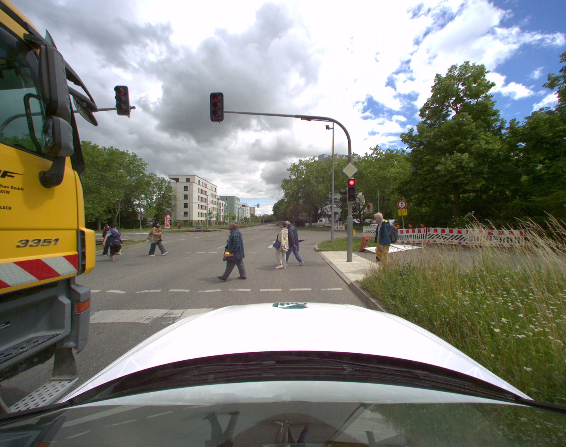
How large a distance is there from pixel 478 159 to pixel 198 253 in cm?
1653

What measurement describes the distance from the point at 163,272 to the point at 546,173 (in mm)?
20281

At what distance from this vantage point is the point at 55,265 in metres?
1.52

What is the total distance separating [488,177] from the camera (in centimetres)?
1276

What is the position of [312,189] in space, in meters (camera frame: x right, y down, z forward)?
(5.33, -6.72, 44.36)

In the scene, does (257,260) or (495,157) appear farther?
(495,157)

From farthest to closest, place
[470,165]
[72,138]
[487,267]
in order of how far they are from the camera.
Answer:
[470,165], [487,267], [72,138]

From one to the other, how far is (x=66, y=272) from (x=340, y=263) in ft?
23.2

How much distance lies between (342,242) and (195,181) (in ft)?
231

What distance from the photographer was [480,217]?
15489 mm

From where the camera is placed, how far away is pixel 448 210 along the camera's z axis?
1774 cm

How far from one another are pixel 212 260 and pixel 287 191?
35.2 m

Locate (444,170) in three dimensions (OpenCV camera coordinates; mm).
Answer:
(9146, -2980, 12312)

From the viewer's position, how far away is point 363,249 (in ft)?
35.1

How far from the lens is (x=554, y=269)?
10.2 ft

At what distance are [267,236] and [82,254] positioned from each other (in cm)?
2096

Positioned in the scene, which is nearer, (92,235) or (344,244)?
(92,235)

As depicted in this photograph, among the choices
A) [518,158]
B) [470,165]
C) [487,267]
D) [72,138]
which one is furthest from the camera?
[518,158]

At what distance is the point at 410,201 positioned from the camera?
20260 millimetres

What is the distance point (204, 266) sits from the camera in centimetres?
752

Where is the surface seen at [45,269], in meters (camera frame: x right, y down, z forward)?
(-1.70, 0.32, 1.49)

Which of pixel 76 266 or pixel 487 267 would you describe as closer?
pixel 76 266

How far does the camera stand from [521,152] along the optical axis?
445 inches
